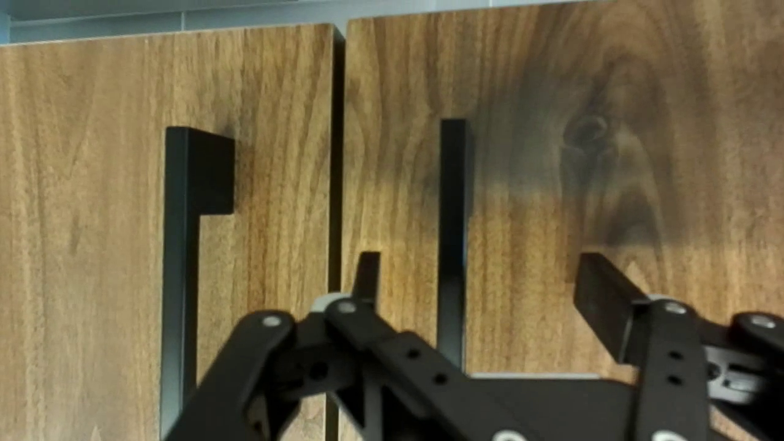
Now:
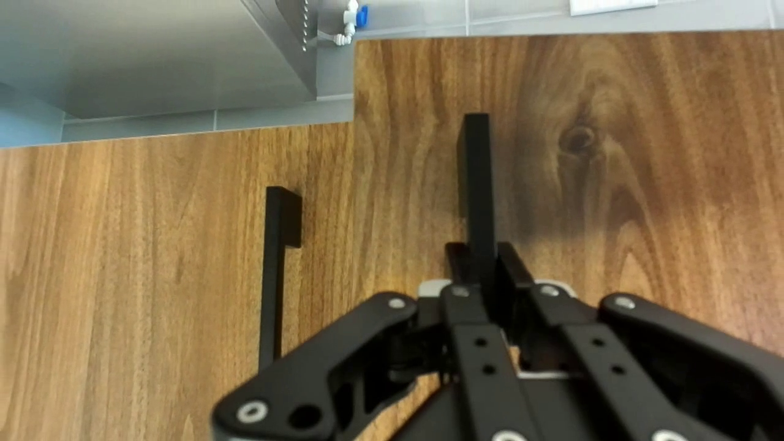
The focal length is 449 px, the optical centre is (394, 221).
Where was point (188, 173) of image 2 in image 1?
[79, 99]
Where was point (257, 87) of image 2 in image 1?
out of view
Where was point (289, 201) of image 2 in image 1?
[208, 147]
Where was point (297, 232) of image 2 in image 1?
[229, 191]
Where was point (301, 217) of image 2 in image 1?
[234, 169]
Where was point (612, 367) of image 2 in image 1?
on the gripper
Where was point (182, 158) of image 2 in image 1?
[70, 77]
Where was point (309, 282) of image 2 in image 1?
[245, 262]
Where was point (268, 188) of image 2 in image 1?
[170, 131]
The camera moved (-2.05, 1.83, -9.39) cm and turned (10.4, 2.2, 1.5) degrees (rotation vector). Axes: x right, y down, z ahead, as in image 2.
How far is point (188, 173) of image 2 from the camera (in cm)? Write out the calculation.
Match in image 1: (79, 99)
Lens distortion: small
Without the rotation = (79, 99) rotated by (-10.4, -2.2, -1.5) degrees = (61, 190)
Shift in x = 61 - 188 = -127 px
Pixels from centre = 61 - 394 = -333 px
Depth = (focal length × move right - pixels from centre × move ahead) / shift = (449 × (-2.05) - (-333) × (-9.39)) / (-127) = (-920.45 - 3126.87) / (-127) = -4047.32 / (-127) = 31.9 cm
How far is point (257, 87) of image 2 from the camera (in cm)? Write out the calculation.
Match in image 1: out of view, so can't triangulate
Depth ≈ 60.7 cm
